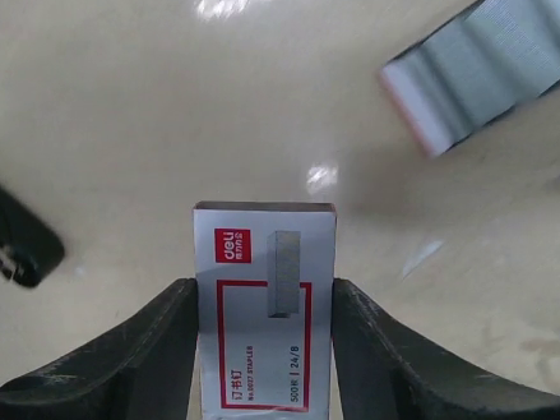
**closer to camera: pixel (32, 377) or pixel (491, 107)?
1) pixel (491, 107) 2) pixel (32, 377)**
2

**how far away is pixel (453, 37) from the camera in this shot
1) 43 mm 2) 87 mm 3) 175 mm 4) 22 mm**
3

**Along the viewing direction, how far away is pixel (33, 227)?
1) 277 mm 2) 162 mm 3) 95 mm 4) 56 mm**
1

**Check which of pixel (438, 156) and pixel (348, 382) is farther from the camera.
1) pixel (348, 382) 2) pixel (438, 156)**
2

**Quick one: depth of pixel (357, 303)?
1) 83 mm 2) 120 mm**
2

